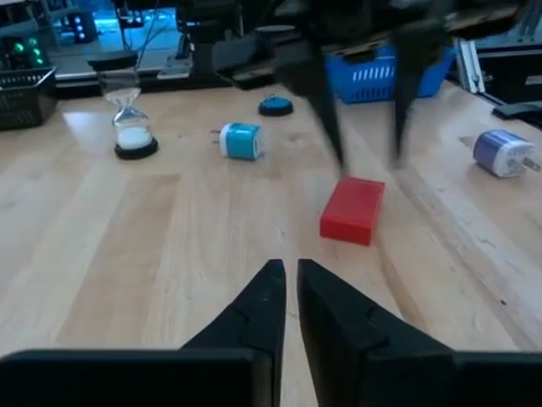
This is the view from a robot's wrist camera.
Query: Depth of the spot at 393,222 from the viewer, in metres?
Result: That's 0.267 metres.
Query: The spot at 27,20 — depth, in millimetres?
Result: Approximately 3974 millimetres.
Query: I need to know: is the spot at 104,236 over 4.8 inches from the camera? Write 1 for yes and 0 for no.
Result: 1
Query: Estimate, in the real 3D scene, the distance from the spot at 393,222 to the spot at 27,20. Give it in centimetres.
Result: 510.4 centimetres or so.
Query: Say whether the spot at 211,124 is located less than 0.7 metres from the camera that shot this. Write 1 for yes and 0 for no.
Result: 1
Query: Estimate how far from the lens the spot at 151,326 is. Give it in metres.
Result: Depth: 0.195 metres.
